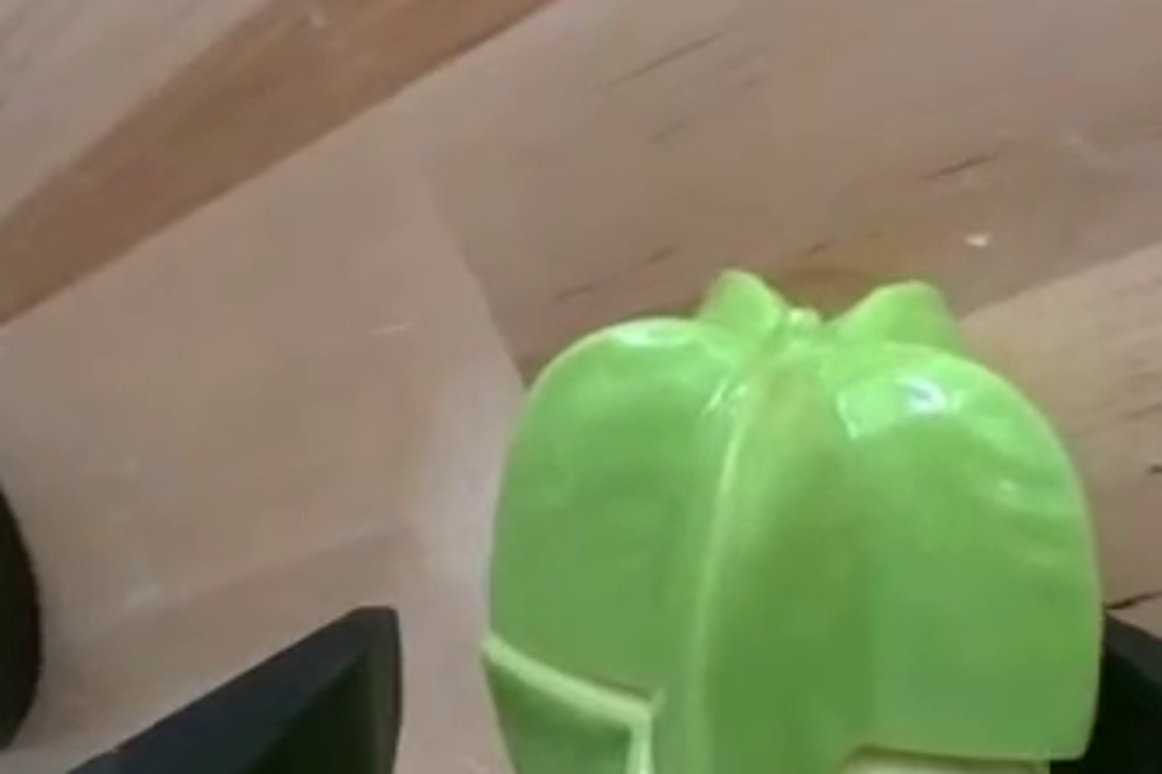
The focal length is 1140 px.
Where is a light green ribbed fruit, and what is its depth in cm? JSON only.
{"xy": [796, 649], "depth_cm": 8.2}
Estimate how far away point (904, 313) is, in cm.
9.1
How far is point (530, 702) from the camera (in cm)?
9.9
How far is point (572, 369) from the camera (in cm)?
9.1
